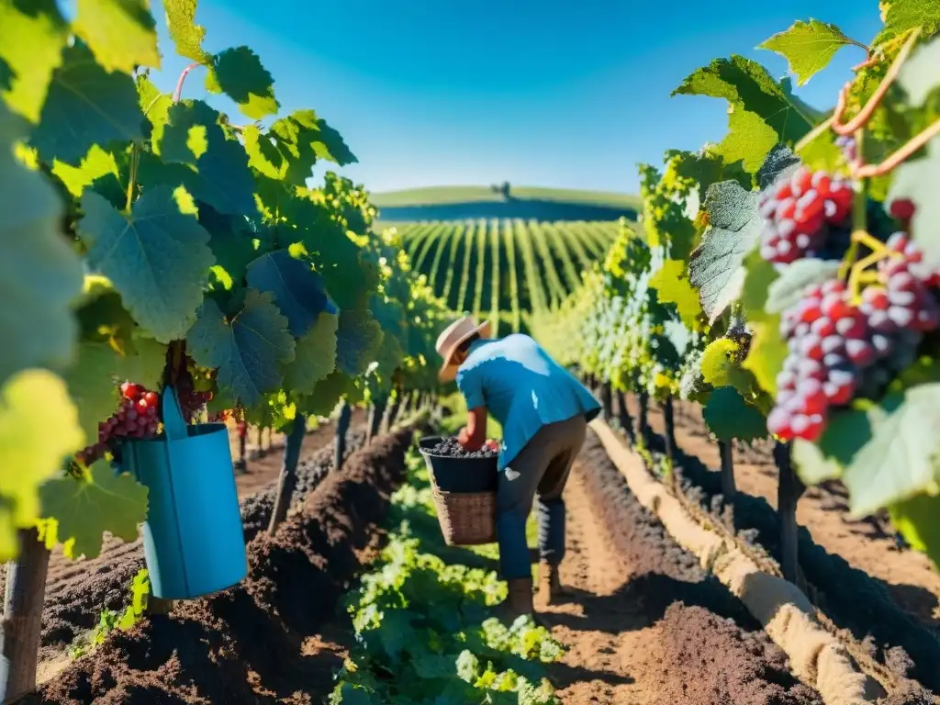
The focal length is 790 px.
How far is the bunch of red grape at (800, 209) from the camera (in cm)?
103.0
